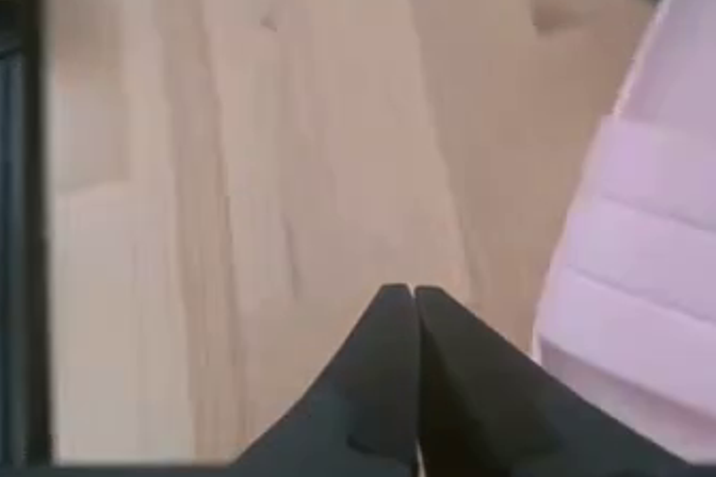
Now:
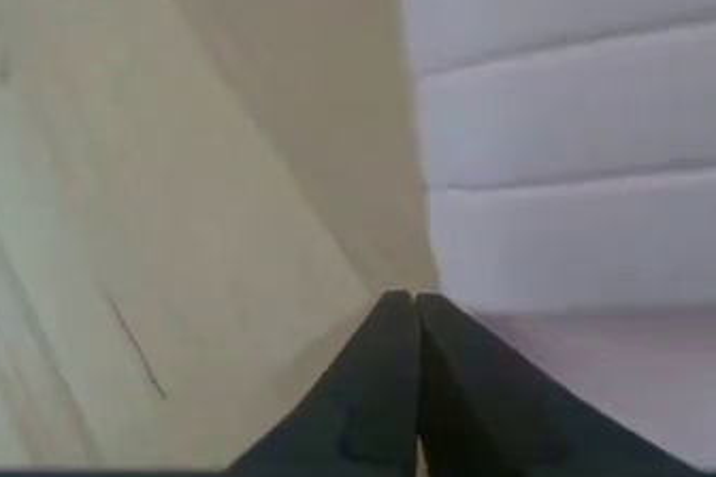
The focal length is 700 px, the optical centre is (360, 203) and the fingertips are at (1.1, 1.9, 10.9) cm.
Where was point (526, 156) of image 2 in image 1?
[632, 272]
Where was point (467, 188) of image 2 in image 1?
[590, 277]
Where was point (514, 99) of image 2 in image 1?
[638, 235]
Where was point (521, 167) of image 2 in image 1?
[625, 277]
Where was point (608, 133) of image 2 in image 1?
[692, 284]
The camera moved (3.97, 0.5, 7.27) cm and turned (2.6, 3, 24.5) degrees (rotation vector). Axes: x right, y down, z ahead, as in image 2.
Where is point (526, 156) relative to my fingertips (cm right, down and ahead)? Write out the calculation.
Match in image 1: (632, 272)
Lens distortion: small
With the camera's turn undone = (632, 272) rotated by (-2.6, -3, -24.5) degrees = (603, 192)
Parallax in x = 603 - 526 = 77 px
Pixels from centre = 603 - 360 = 243 px
Depth = (focal length · move right - pixels from centre · move ahead) / parallax = (700 · 3.97 - 243 · 7.27) / 77 = (2779 - 1766.61) / 77 = 1012.39 / 77 = 13.1 cm
Right of the camera = (x - centre x) · depth / focal length = (526 - 360) · 13.1 / 700 = 3.1 cm
Down from the camera = (y - centre y) · depth / focal length = (156 - 203) · 13.1 / 700 = -0.9 cm
Offset = (right, down, depth) - fingertips = (3.1, -0.9, 13.1) - (1.1, 1.9, 10.9) = (2.0, -2.8, 2.2) cm
If I closed now, would that point be between the fingertips? no
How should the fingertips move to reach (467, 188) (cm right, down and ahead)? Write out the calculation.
Match in image 1: (590, 277)
Lens distortion: small
With the camera's turn undone = (590, 277) rotated by (-2.6, -3, -24.5) degrees = (568, 214)
Parallax in x = 568 - 467 = 101 px
Pixels from centre = 568 - 360 = 208 px
Depth = (focal length · move right - pixels from centre · move ahead) / parallax = (700 · 3.97 - 208 · 7.27) / 101 = (2779 - 1512.16) / 101 = 1266.84 / 101 = 12.5 cm
Right of the camera = (x - centre x) · depth / focal length = (467 - 360) · 12.5 / 700 = 1.9 cm
Down from the camera = (y - centre y) · depth / focal length = (188 - 203) · 12.5 / 700 = -0.3 cm
Offset = (right, down, depth) - fingertips = (1.9, -0.3, 12.5) - (1.1, 1.9, 10.9) = (0.8, -2.2, 1.6) cm
If I closed now, would that point be between the fingertips? no
